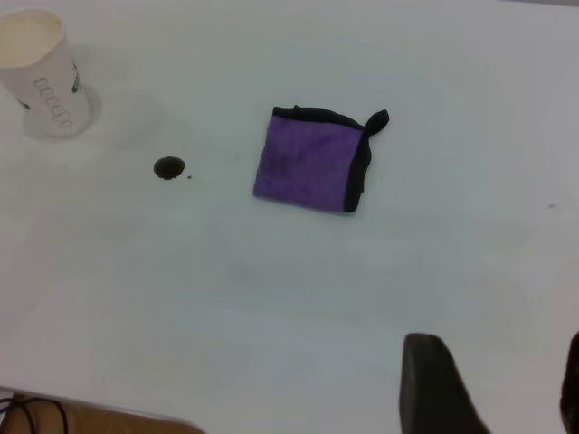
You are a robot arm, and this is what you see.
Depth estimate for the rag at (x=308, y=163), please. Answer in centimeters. 58 cm.
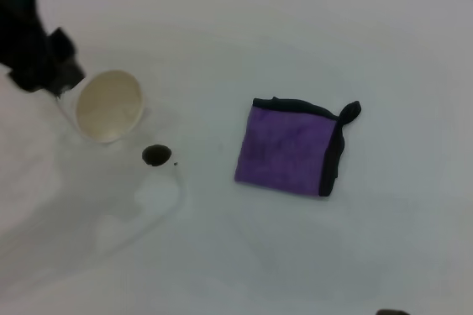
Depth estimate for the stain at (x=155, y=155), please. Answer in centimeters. 60 cm.
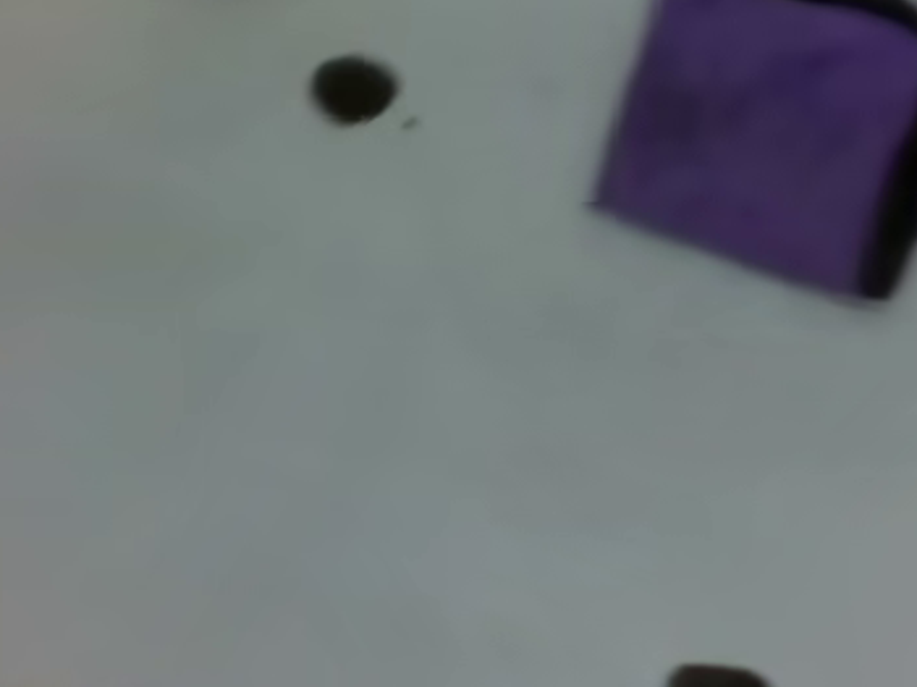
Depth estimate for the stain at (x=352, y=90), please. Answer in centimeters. 59 cm.
